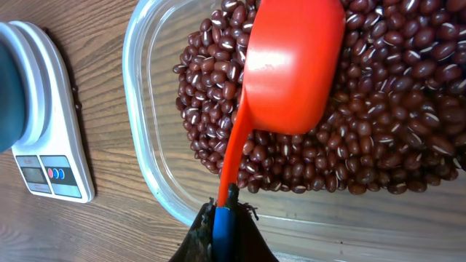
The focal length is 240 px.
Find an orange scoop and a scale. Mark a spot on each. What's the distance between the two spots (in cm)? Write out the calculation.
Orange scoop: at (296, 33), depth ≈ 8.8 cm
Scale: at (47, 149), depth ≈ 28.1 cm
Offset across the image ≈ 25.1 cm
Depth offset = 28.1 - 8.8 = 19.3 cm
Distance = √(offset across the image² + depth offset²) = √(25.1² + 19.3²) = 31.7 cm
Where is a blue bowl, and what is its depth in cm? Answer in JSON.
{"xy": [12, 93], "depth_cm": 23.2}
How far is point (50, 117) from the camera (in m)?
0.261
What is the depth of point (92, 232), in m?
0.306
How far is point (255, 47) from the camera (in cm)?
9.4
